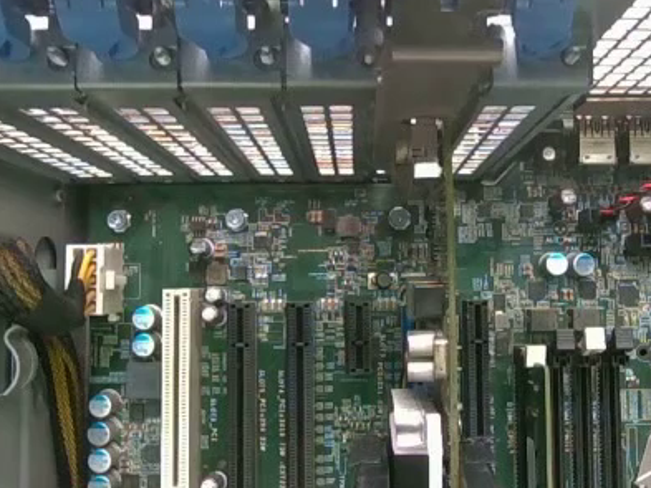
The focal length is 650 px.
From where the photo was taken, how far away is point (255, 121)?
0.513 ft

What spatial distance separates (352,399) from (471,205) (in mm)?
82

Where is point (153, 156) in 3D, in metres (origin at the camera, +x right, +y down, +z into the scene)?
(-0.050, -0.026, 0.195)

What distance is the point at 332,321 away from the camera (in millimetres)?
235

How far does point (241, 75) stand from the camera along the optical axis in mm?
131

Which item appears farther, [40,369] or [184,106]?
[40,369]

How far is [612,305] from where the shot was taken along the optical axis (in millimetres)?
230

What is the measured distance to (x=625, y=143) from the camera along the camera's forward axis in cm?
22.0

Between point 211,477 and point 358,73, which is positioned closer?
point 358,73

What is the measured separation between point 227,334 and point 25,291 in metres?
0.08

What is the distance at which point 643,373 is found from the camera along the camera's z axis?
0.744 ft

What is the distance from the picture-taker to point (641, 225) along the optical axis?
23.0 cm

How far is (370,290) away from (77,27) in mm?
141

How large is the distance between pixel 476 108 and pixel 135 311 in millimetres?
145

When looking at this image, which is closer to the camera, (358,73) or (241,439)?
(358,73)

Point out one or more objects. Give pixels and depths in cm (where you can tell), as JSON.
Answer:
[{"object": "green motherboard", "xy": [307, 253], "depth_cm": 23.8}, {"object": "gpu", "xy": [449, 268]}, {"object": "blue clips", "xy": [216, 4], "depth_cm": 11.5}]

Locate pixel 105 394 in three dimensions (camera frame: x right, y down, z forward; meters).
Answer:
(-0.076, 0.052, 0.233)

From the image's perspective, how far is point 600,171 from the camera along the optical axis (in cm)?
23.3
